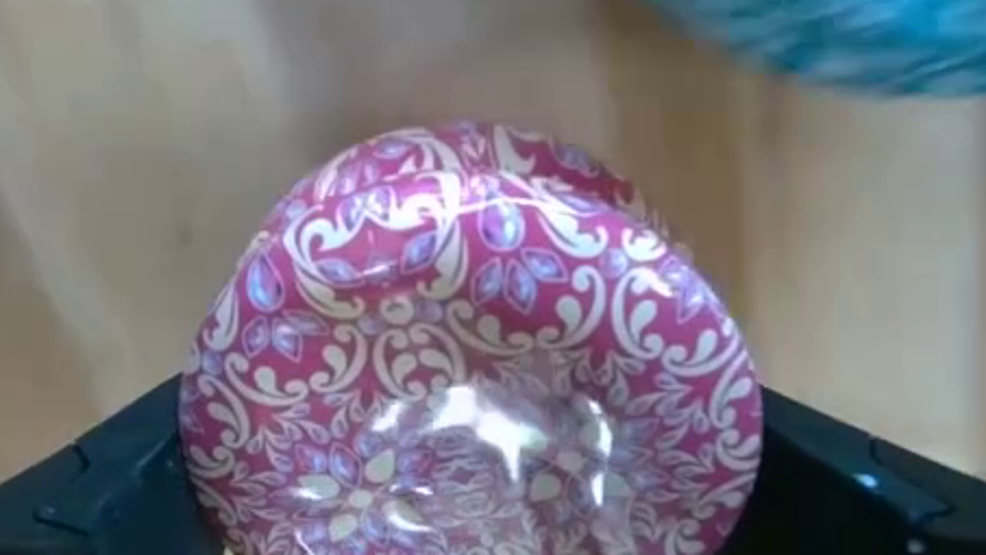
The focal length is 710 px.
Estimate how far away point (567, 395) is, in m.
0.076
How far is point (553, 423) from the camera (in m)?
0.078
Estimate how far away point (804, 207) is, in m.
0.105
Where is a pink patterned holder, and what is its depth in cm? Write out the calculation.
Pixel: (471, 421)
Edge pixels: (181, 403), (758, 403)
Apparent size = 758 - 181 = 577 px
Physical size: about 6.2 cm
Distance from the camera = focal length * physical size / apparent size = 710 * 6.2 / 577 = 7.6 cm
